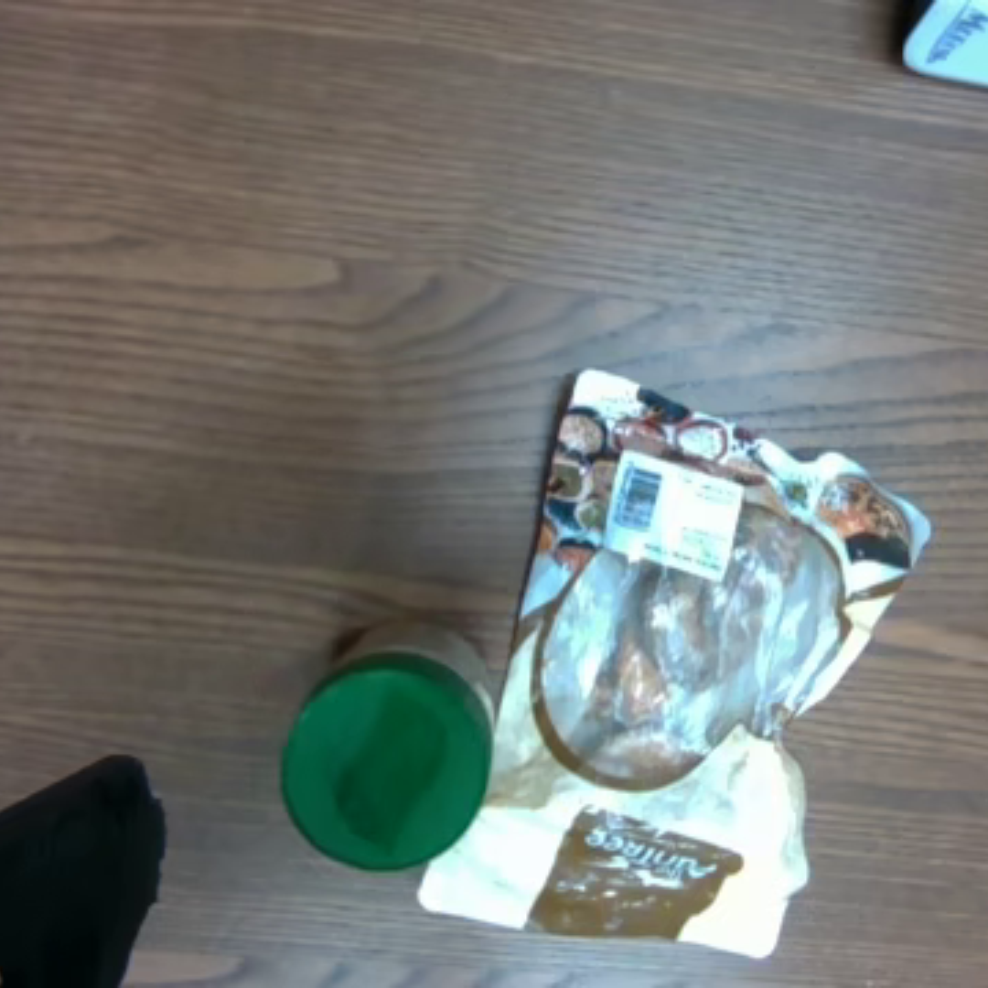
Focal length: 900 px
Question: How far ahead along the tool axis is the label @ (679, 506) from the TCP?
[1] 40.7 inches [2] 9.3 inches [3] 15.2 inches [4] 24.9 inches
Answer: 2

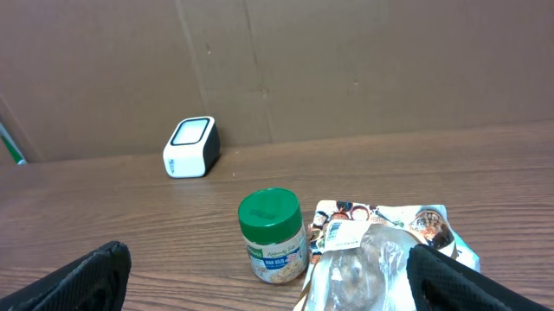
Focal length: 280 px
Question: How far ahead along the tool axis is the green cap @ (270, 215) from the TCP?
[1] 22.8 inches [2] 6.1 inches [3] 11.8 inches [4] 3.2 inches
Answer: 2

